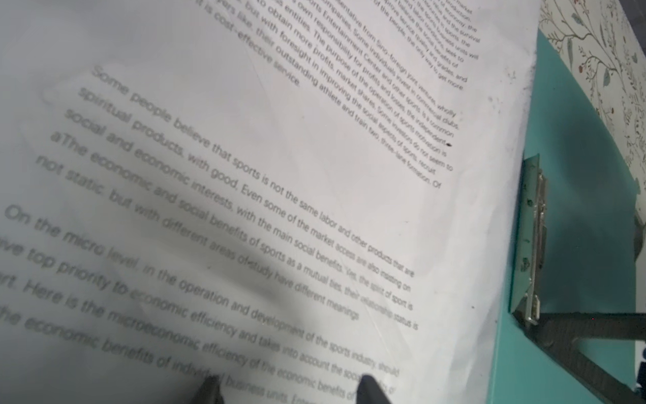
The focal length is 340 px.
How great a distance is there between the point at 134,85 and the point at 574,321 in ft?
0.735

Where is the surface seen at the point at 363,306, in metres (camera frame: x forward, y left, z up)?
(0.135, -0.015, -0.038)

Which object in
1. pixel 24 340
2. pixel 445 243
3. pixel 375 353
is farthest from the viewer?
pixel 445 243

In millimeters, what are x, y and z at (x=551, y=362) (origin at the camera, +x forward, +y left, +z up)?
(228, -139, -93)

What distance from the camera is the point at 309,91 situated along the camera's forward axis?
5.07 inches

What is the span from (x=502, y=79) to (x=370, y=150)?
12.8 centimetres

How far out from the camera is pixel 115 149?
86 mm

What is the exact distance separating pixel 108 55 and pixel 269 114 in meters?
0.050

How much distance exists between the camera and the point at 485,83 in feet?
0.686

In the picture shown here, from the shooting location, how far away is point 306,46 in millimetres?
131

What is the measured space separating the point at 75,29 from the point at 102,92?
1.6 centimetres

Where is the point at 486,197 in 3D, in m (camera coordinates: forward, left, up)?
(0.197, -0.087, 0.002)

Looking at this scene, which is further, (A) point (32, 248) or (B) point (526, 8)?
(B) point (526, 8)

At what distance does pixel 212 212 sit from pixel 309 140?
0.045 m

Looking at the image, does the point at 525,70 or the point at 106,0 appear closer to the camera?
the point at 106,0

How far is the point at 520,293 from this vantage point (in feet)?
0.659

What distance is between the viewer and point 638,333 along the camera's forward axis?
0.182 m

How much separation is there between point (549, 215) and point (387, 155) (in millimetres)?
157

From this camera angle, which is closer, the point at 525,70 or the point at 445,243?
the point at 445,243

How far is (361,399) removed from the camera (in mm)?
89

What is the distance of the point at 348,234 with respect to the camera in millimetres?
134

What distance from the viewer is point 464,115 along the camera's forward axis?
0.192 m

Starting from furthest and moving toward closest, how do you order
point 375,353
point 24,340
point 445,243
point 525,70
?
point 525,70 > point 445,243 > point 375,353 > point 24,340
